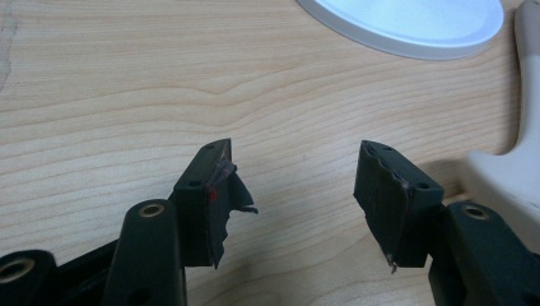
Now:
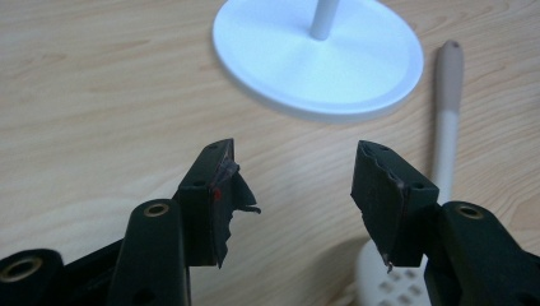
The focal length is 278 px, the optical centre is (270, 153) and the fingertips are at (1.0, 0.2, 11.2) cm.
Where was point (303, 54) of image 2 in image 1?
out of view
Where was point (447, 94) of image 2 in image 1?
[532, 42]
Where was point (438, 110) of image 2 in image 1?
[522, 58]
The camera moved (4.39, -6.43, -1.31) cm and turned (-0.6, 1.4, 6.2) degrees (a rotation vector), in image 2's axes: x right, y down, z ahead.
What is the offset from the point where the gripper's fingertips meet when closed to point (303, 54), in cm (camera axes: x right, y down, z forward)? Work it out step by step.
Match in image 1: out of view, so can't triangulate
Depth by eye ≈ 26.1 cm
Right of the camera = (x - centre x) · depth / focal length = (303 - 270) · 26.1 / 278 = 3.1 cm
Down from the camera = (y - centre y) · depth / focal length = (54 - 153) · 26.1 / 278 = -9.3 cm
Offset = (right, down, depth) - fingertips = (3.1, -9.3, 26.1) - (1.0, 0.2, 11.2) = (2.1, -9.5, 14.9) cm
If I closed now, would that point be between the fingertips? no
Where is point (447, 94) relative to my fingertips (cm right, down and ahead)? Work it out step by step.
Match in image 1: (532, 42)
Lens distortion: small
Corrected for the turn = (532, 42) rotated by (0.6, -1.4, -6.2) degrees = (507, 14)
Disparity in y = 14 - 94 = -80 px
Pixels from centre = 14 - 153 = -139 px
Depth = (focal length · move down - pixels from centre · move ahead) / disparity = (278 · (-6.43) - (-139) · (-1.31)) / (-80) = (-1787.54 - 182.09) / (-80) = -1969.63 / (-80) = 24.6 cm
Right of the camera ≈ 15.9 cm
Down from the camera ≈ -5.2 cm
Offset = (right, down, depth) - fingertips = (15.9, -5.2, 24.6) - (1.0, 0.2, 11.2) = (14.9, -5.4, 13.4) cm
If I closed now, would that point be between the fingertips? no
